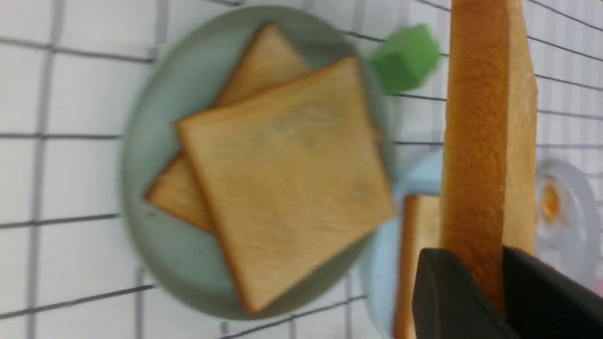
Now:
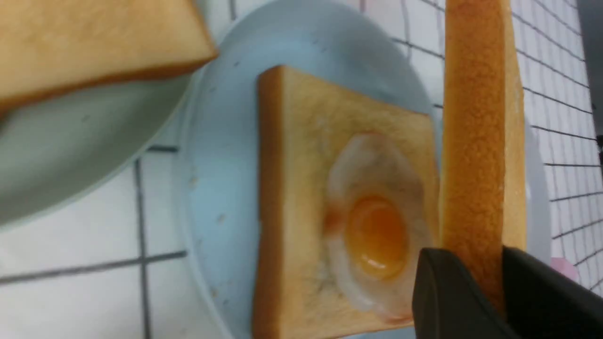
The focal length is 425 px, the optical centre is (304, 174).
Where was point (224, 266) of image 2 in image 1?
[378, 313]
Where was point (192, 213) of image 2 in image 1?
[363, 288]
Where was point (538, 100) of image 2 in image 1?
[592, 151]
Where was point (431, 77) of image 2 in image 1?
hidden
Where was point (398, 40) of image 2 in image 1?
hidden
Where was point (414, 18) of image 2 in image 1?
hidden
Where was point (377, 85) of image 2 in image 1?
hidden
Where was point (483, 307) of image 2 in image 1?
on the gripper
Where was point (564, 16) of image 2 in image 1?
out of view
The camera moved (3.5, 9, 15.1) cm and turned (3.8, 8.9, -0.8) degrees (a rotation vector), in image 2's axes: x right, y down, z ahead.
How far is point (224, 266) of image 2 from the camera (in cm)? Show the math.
Match in image 1: (378, 313)
Lens distortion: small
Corrected for the turn = (378, 313) rotated by (-3.8, -8.9, 0.8) degrees = (310, 343)
Parallax in x = 310 - 224 = 86 px
Pixels from centre = 310 - 304 = 6 px
Depth = (focal length × move right - pixels from centre × move ahead) / parallax = (425 × 3.5 - 6 × 15.1) / 86 = (1487.5 - 90.6) / 86 = 1396.9 / 86 = 16.2 cm
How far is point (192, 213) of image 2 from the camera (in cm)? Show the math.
Match in image 1: (363, 288)
Lens distortion: small
Corrected for the turn = (363, 288) rotated by (-3.8, -8.9, 0.8) degrees = (295, 318)
Parallax in y = 318 - 213 = 105 px
Pixels from centre = 318 - 174 = 144 px
Depth = (focal length × move down - pixels from centre × move ahead) / parallax = (425 × 9 - 144 × 15.1) / 105 = (3825 - 2174.4) / 105 = 1650.6 / 105 = 15.7 cm
